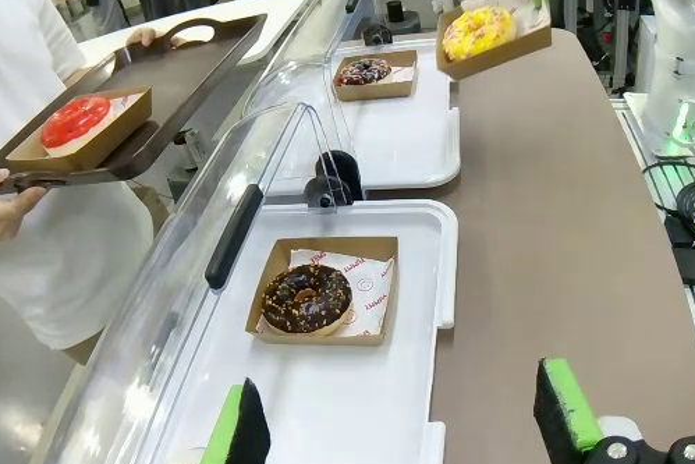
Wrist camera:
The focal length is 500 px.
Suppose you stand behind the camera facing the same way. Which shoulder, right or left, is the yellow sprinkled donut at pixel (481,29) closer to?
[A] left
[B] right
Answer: [B] right
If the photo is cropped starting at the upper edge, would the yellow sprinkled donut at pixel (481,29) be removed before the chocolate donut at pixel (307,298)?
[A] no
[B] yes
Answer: [B] yes
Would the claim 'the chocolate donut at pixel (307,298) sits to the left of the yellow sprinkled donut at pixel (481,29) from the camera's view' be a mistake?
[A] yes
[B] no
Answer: [B] no
